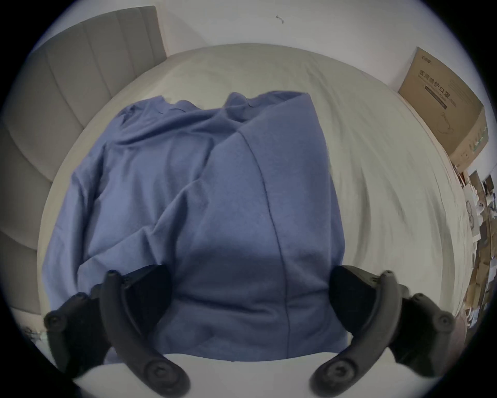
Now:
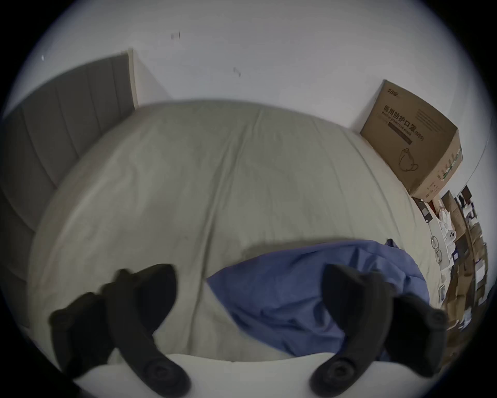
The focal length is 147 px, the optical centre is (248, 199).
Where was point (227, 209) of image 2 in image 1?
[343, 103]
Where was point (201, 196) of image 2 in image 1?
[312, 90]
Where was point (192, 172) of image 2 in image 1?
[288, 75]
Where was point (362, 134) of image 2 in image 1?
[400, 93]
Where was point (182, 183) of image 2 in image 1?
[284, 79]
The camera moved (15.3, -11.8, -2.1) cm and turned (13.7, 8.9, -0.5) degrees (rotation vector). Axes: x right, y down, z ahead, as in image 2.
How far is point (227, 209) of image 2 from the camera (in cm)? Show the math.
In image 1: (343, 103)
Lens distortion: too large to triangulate
Depth ≈ 23.7 cm
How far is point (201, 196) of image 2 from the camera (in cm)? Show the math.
In image 1: (312, 90)
Lens distortion: too large to triangulate
Depth ≈ 24.6 cm
